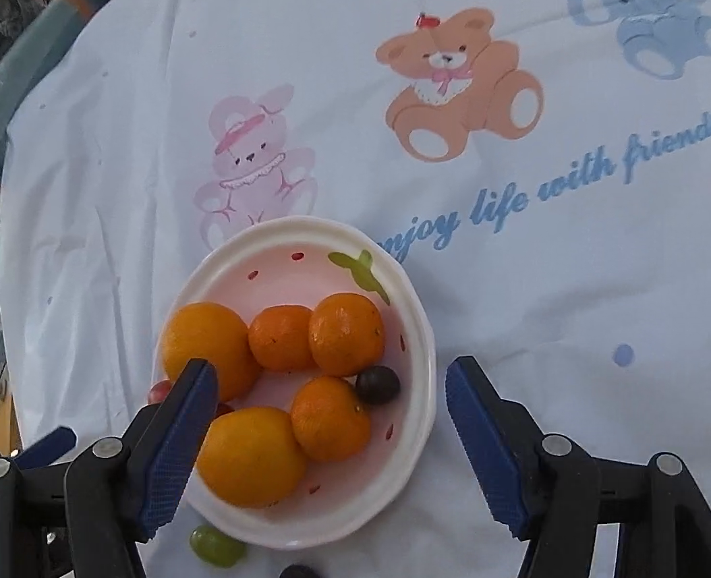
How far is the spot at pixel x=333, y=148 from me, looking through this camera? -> Approximately 28 cm.
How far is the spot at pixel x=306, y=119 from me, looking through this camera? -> Approximately 30 cm.
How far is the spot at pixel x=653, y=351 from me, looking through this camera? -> Approximately 16 cm.
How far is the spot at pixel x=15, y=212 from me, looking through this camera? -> Approximately 38 cm.
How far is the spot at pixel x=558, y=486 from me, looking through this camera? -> Approximately 7 cm.
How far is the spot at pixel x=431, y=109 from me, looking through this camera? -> Approximately 25 cm.
